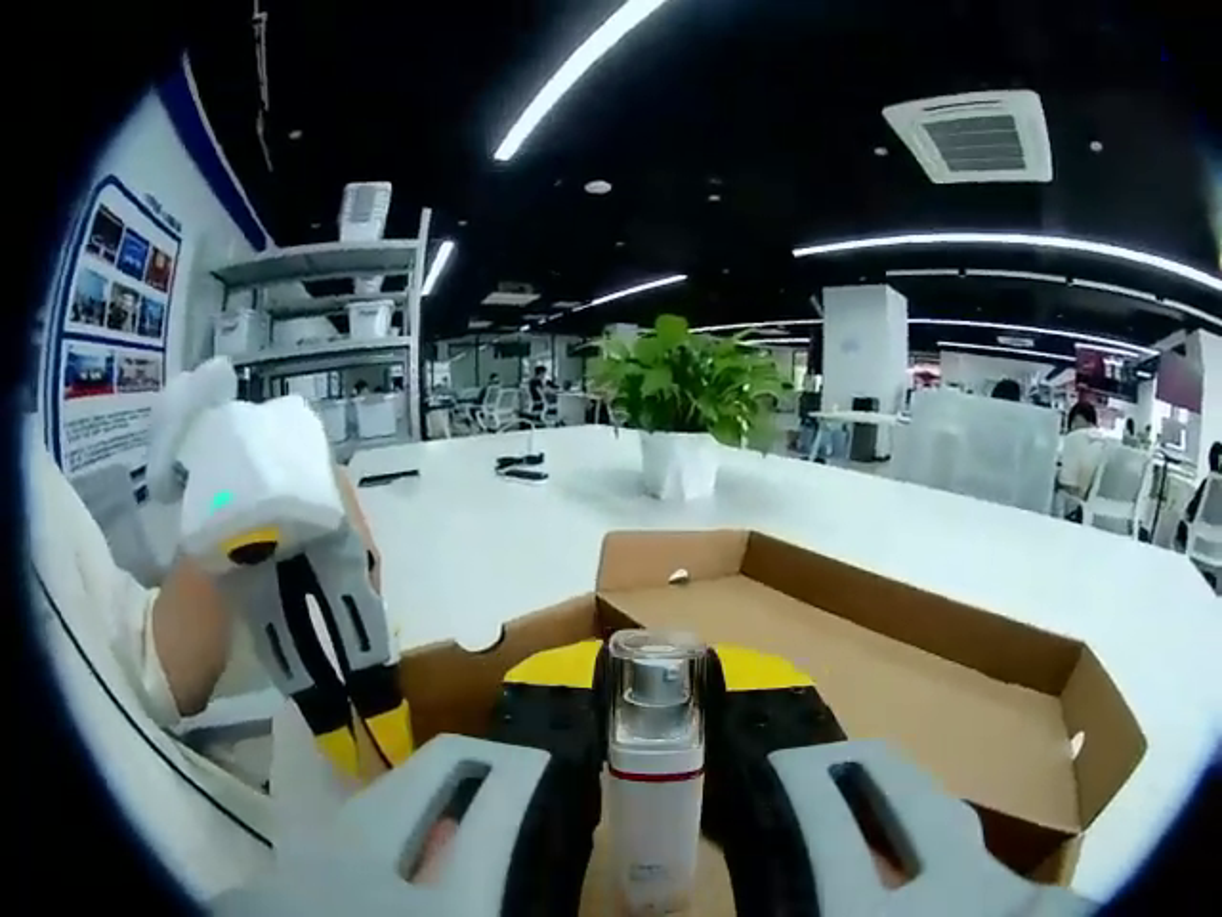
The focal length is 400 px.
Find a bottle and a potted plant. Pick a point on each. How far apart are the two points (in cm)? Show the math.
Bottle: pixel (655, 725), depth ≈ 9.2 cm
Potted plant: pixel (680, 386), depth ≈ 66.4 cm
Gap across the image ≈ 20.9 cm
Depth gap = 66.4 − 9.2 = 57.2 cm
Straight-line distance = √(gap across the image² + depth gap²) = √(20.9² + 57.2²) = 60.9 cm
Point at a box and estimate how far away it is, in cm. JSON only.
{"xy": [881, 654], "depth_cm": 20.4}
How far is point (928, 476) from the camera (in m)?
0.86
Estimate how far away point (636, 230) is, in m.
3.62
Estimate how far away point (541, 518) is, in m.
0.64
